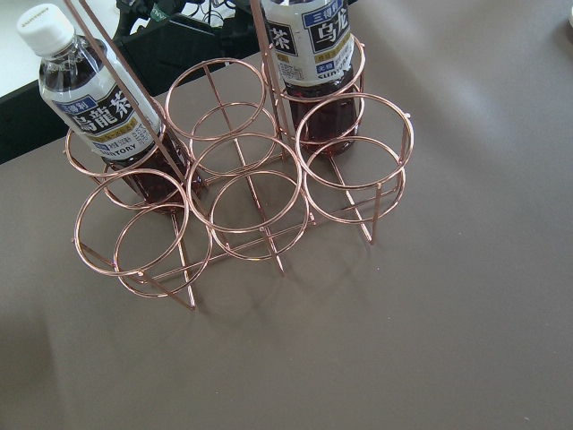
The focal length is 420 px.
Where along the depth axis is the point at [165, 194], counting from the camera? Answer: about 389 millimeters
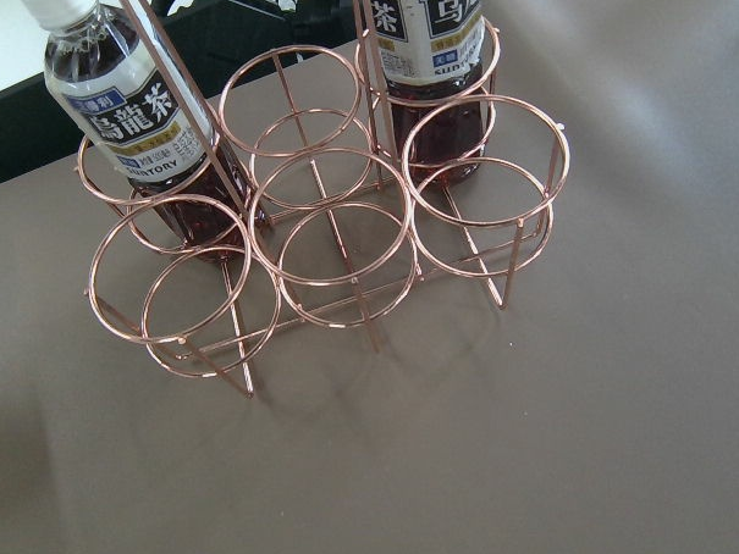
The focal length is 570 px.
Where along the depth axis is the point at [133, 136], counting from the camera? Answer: about 297 millimeters
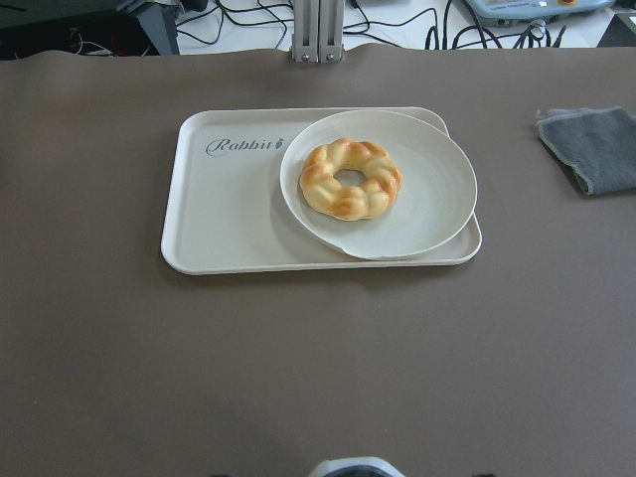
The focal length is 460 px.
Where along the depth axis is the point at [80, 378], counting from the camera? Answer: about 367 millimeters
